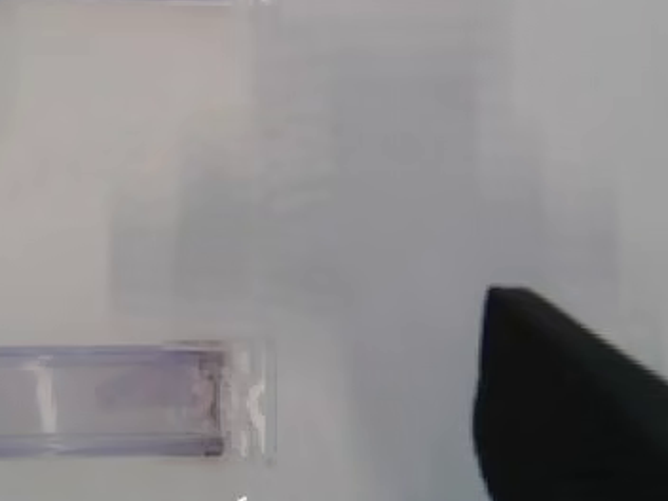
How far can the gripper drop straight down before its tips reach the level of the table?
To bring its tips level with the table, the hand must descend 0.182 meters.

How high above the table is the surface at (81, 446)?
Relative to the table, the height of the surface at (81, 446) is 0.000 meters.

